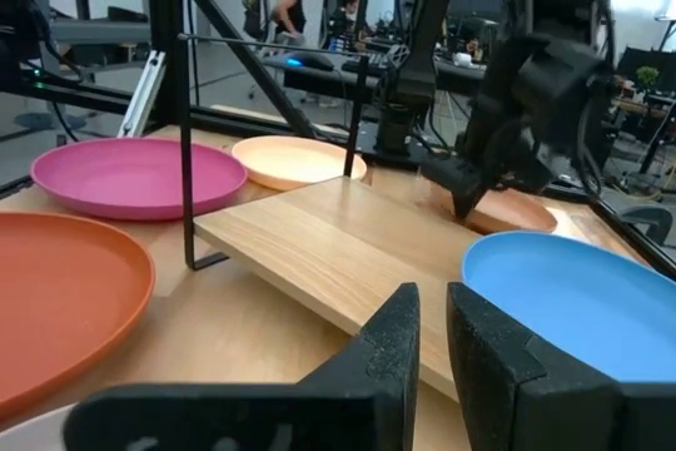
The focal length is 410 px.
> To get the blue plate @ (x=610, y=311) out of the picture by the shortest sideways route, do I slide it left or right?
Right.
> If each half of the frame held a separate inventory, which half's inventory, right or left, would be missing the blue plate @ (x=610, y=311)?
Left.
